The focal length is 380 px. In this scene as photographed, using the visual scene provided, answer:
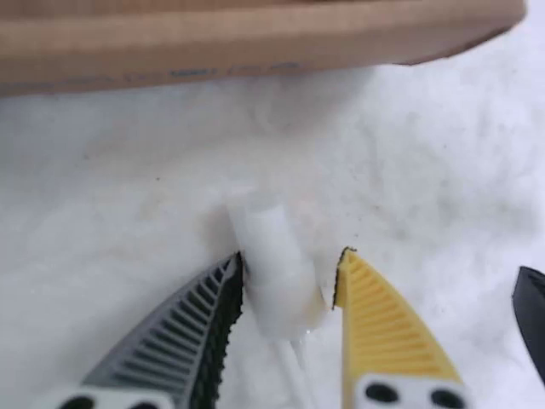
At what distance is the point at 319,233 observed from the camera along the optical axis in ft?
0.45

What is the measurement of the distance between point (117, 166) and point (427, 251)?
0.12m

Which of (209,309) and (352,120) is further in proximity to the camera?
(352,120)

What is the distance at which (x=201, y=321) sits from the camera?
0.313 ft

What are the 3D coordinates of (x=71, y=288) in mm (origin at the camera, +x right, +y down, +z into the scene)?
(-62, 26, 119)

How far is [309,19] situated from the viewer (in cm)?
7.7

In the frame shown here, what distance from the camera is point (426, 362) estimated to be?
8.0 cm

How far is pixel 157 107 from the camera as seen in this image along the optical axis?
0.393ft

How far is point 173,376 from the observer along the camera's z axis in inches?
3.12

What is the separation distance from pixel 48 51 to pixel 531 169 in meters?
0.17

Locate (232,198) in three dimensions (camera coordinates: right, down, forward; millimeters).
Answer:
(-13, -2, 128)

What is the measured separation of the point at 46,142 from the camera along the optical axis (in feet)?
0.37

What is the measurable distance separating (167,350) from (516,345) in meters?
0.15

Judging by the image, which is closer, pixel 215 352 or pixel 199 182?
pixel 215 352

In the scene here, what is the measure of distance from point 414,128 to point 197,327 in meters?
0.10

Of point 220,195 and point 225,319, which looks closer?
point 225,319

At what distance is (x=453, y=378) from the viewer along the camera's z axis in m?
0.08
